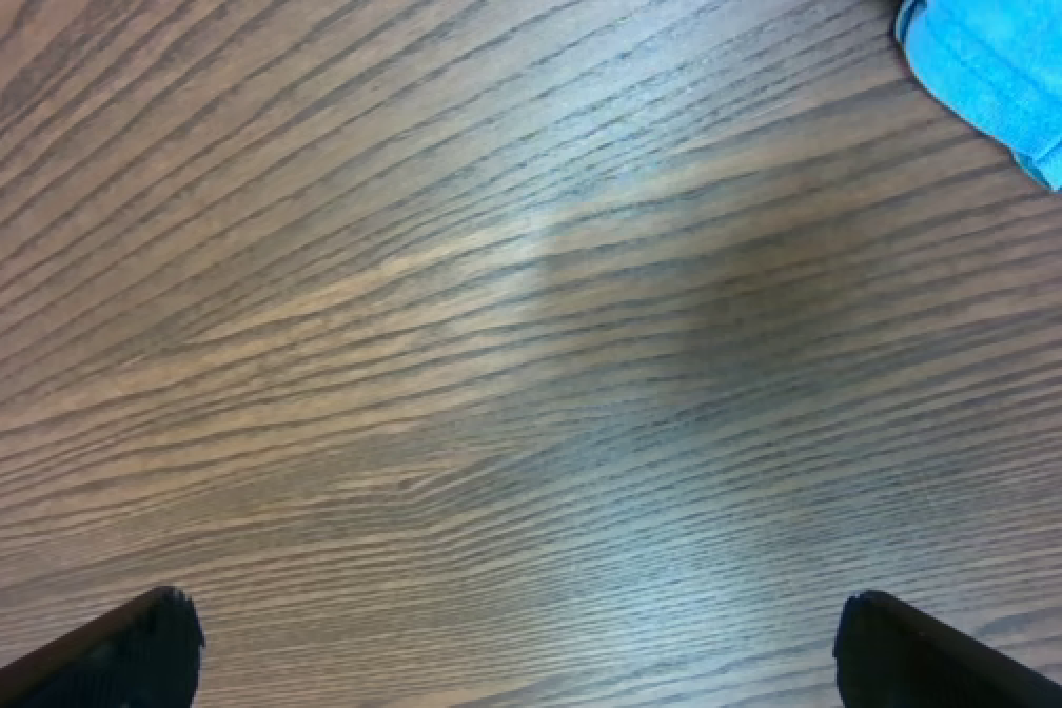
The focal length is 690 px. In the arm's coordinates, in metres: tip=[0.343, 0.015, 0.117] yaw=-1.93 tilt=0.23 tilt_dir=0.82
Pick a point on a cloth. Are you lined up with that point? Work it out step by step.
Cloth: at (1050, 70)
Spot straight below the gripper: (606, 356)
Gap right in the image ≈ 0.101 m
Gap up in the image ≈ 0.080 m
Image right, in the arm's axes = (cos(yaw), sin(yaw)) = (cos(-1.93), sin(-1.93)) = (-0.352, -0.936)
Image up, in the arm's axes = (-sin(yaw), cos(yaw)) = (0.936, -0.352)
Move = gap right × image right + gap up × image up = 0.101 × (-0.352, -0.936) + 0.080 × (0.936, -0.352) = (0.039, -0.123) m
New position = tip + move = (0.343, 0.015) + (0.039, -0.123) = (0.382, -0.108) m
Length of the move = √(0.039² + (-0.123)²) = 0.129 m
Lined up (within 0.02 m)? 0.129 ≥ 0.02, so no
